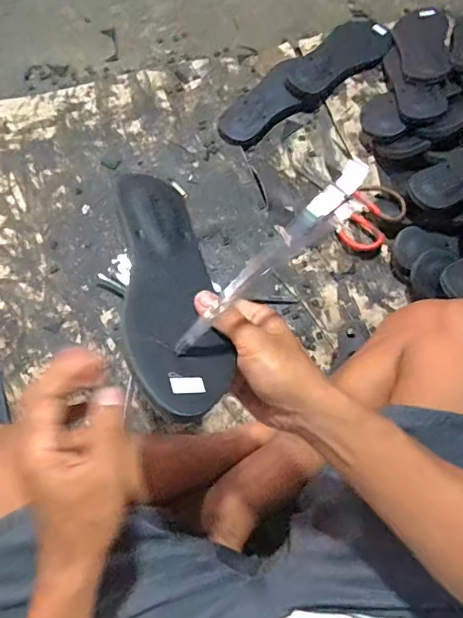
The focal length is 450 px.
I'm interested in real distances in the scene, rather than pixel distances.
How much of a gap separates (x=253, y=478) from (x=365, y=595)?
0.504 ft

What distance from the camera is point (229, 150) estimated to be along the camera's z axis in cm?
74.6

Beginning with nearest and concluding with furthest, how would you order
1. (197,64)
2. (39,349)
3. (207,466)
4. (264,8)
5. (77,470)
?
(77,470) → (207,466) → (39,349) → (197,64) → (264,8)

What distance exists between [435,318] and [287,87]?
52.1 cm

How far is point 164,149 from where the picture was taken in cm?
74.7

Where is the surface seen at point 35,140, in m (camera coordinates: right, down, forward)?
(-0.325, -0.279, 0.740)

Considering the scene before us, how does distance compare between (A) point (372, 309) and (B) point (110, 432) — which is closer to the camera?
(B) point (110, 432)

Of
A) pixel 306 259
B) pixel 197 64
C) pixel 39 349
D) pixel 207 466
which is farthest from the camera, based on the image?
pixel 197 64

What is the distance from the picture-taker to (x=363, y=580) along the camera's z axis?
16.41 inches

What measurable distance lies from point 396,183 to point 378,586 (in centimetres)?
56.1

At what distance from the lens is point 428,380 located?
455 mm

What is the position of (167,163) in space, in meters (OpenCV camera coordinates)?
(-0.108, -0.242, 0.744)

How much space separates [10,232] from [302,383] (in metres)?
0.563

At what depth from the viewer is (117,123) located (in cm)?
75.5

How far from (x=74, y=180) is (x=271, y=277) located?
1.171 feet

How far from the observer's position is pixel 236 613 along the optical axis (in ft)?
1.399

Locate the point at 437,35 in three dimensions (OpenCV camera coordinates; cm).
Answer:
(35.9, -47.6, 77.7)

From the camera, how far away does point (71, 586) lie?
289 millimetres

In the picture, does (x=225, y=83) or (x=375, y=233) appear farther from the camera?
(x=225, y=83)

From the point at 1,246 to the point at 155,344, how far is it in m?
0.484

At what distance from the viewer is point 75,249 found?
0.693 meters

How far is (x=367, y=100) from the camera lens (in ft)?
2.523

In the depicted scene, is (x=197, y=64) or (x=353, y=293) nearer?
(x=353, y=293)
